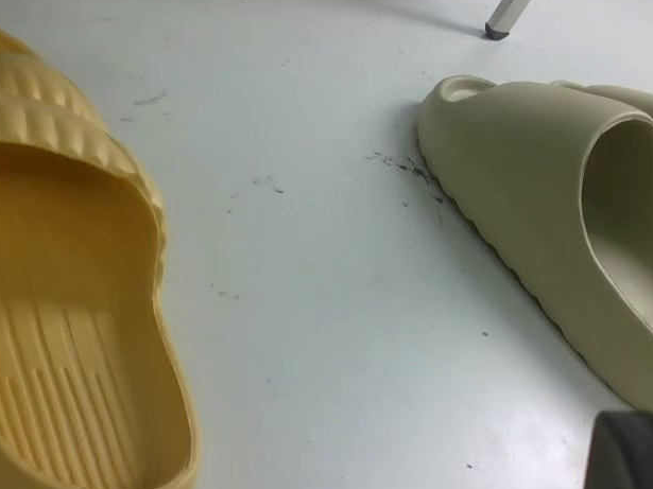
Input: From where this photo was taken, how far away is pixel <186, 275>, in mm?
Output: around 396 mm
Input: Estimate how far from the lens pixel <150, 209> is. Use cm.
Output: around 34.0 cm
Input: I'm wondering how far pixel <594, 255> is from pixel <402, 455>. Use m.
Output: around 0.162 m
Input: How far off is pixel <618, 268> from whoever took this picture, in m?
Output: around 0.518 m
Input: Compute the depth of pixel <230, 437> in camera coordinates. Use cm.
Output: around 34.5 cm
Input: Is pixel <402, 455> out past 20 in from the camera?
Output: no
